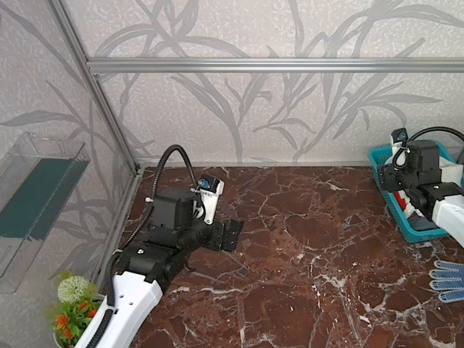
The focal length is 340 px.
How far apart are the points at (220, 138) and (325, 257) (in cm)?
54.9
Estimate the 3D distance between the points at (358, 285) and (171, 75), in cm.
81.4
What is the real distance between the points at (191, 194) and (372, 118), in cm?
76.2
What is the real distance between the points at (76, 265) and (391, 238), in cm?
90.7
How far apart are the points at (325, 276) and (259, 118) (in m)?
0.553
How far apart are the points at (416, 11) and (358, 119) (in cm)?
35.4
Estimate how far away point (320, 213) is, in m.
1.111
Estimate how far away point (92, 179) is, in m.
1.044
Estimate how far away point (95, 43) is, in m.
0.933
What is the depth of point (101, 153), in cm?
109.3
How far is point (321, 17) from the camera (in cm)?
89.8
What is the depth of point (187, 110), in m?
1.111
